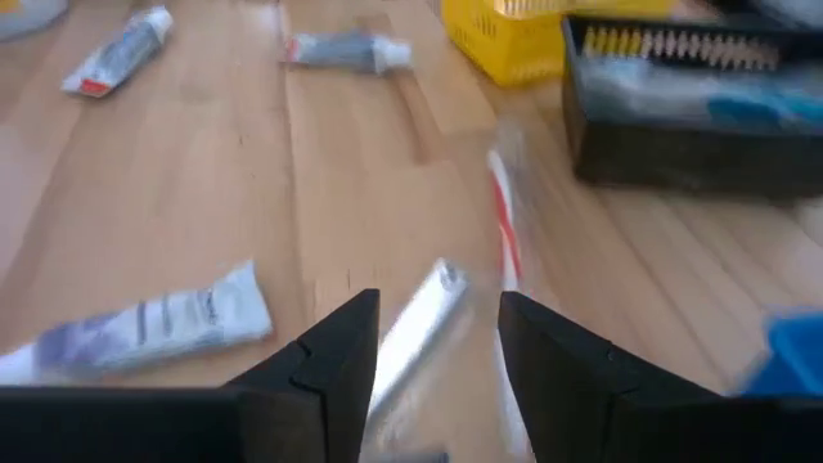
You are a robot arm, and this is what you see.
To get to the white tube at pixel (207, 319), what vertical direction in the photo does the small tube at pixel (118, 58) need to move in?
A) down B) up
A)
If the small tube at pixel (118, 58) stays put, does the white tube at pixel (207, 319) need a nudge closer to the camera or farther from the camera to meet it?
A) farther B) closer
A)
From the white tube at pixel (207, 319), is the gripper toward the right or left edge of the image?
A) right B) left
A)
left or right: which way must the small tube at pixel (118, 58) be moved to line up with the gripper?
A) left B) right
B)
